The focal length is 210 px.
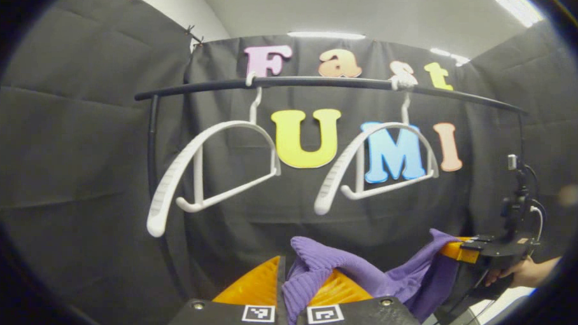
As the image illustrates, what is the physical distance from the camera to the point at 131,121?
712 mm

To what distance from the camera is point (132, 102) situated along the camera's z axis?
70.3cm

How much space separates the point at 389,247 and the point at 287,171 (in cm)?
66.1

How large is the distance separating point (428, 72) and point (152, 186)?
1.512 meters

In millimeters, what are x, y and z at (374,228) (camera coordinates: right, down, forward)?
(392, 346, 835)

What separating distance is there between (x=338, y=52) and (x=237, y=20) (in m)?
2.137

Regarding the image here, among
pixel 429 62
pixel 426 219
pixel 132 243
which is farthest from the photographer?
pixel 429 62

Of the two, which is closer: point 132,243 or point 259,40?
point 132,243

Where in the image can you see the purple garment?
(362,277)

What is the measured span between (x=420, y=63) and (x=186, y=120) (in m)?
1.515

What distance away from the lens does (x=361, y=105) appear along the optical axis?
959mm

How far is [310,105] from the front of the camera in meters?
0.981

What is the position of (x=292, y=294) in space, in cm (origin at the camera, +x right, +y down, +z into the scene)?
(0.2, 7.6, 8.4)

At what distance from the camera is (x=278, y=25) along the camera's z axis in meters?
2.294

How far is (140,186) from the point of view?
0.773 meters

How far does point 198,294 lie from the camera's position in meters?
0.906

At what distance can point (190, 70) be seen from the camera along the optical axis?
104.9cm

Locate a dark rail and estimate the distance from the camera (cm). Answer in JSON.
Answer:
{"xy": [324, 82], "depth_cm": 29.3}

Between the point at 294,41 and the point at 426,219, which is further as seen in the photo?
the point at 294,41
